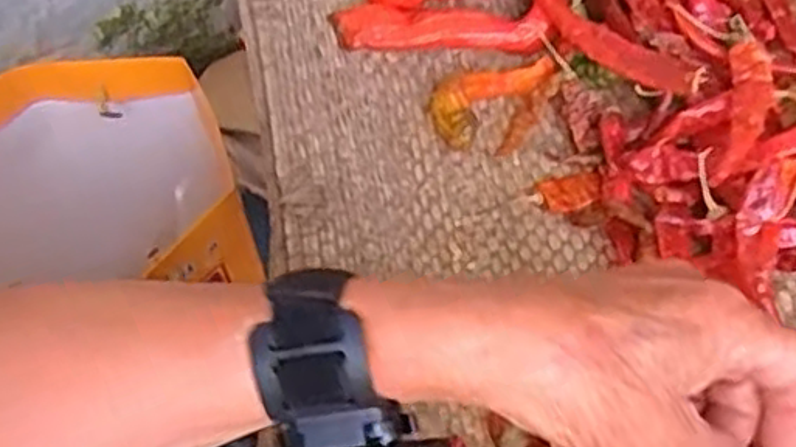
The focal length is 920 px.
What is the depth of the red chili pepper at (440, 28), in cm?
50.5
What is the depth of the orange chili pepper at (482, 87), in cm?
49.2
